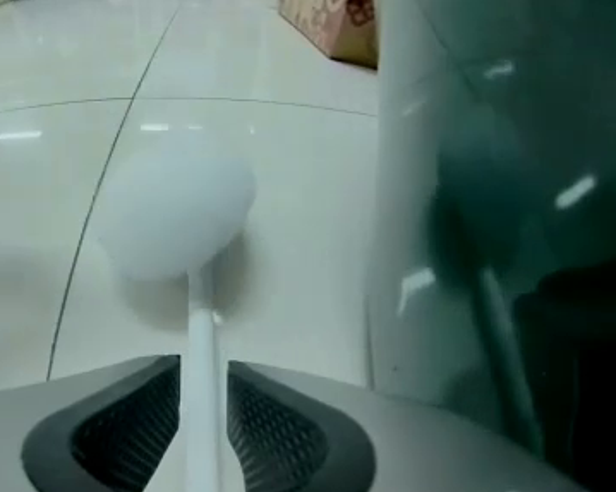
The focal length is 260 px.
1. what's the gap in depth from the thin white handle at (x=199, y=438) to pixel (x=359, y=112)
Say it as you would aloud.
twenty-nine centimetres
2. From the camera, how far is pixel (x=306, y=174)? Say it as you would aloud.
twenty-eight centimetres
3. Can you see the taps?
nope
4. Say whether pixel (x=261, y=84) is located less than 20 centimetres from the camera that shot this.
nope
